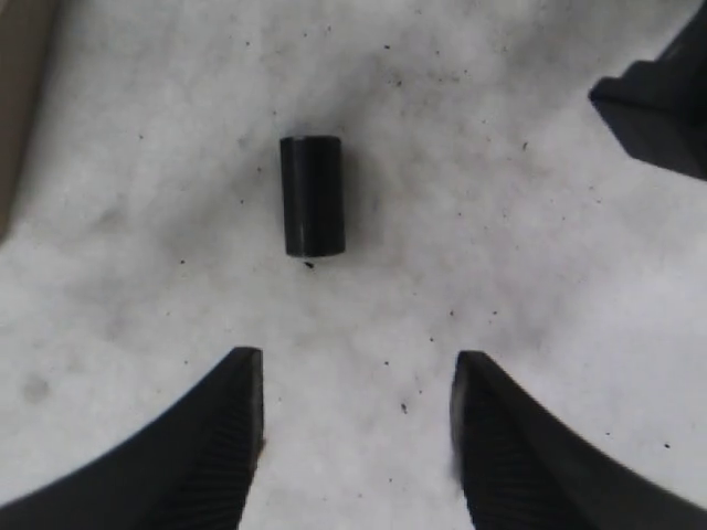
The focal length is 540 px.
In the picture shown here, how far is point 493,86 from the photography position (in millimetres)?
163

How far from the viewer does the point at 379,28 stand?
0.517 ft

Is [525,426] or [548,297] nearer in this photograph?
[525,426]

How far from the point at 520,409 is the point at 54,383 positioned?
133 mm

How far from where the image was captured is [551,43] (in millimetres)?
164

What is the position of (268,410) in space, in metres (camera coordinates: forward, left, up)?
(0.167, 0.026, -0.052)

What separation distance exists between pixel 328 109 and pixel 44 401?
0.386 feet

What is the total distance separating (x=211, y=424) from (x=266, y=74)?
104 mm

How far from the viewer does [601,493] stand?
0.068 m

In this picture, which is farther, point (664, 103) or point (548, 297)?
point (548, 297)

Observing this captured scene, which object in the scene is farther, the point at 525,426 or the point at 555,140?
the point at 555,140

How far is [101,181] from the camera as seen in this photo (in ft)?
0.504

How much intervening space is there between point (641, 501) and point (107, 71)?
6.04 inches

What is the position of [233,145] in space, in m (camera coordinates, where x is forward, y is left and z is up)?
(0.157, 0.035, 0.028)

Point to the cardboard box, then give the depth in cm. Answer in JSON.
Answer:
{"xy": [20, 99], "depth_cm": 14.8}

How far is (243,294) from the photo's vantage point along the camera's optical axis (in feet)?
0.532

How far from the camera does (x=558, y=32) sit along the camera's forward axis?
16.4 centimetres

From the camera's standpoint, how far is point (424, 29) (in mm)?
159

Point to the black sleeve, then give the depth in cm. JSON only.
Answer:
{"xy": [312, 195], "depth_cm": 14.6}
